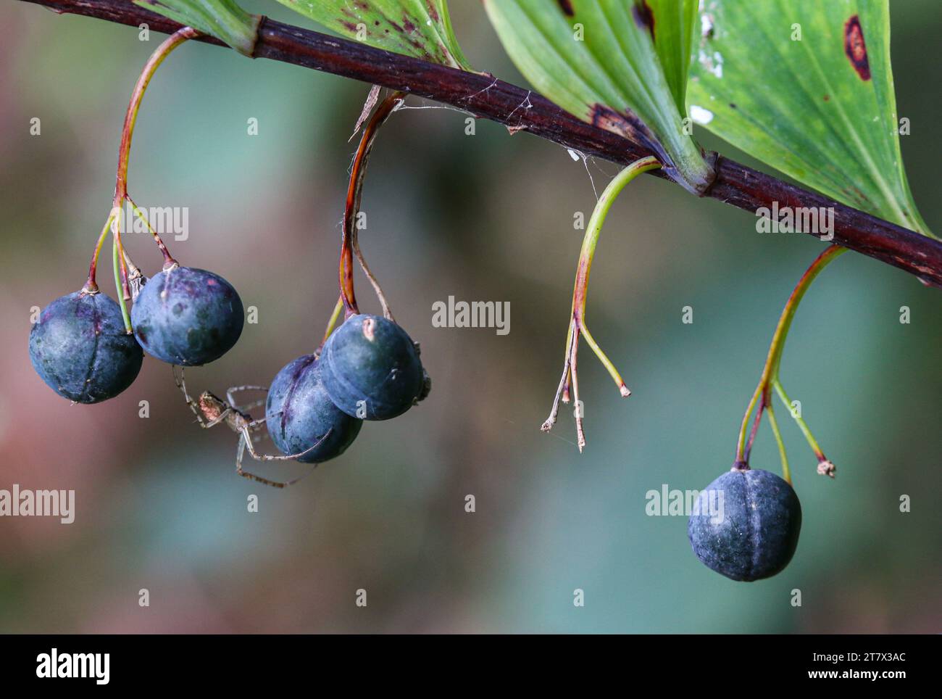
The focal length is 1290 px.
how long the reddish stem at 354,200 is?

I make the reddish stem at 354,200 about 1.7 centimeters.

